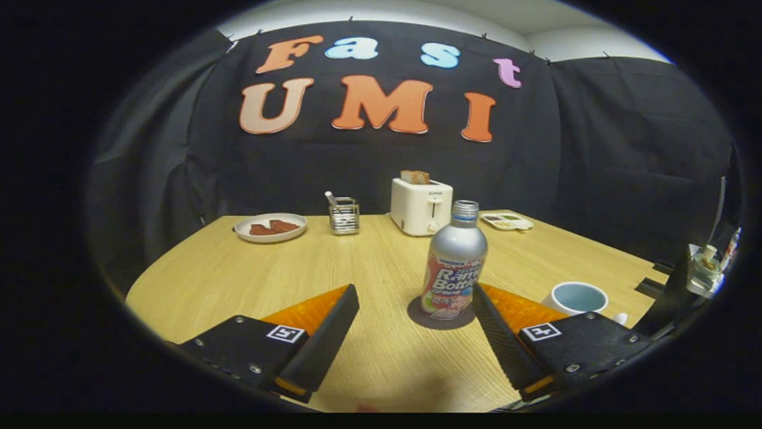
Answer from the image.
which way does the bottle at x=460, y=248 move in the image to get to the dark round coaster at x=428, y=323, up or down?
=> Down.
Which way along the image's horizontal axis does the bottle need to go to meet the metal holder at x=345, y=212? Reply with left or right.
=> Left.
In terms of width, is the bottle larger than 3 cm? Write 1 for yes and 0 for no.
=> 1
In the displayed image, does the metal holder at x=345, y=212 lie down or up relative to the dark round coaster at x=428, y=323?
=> Up.
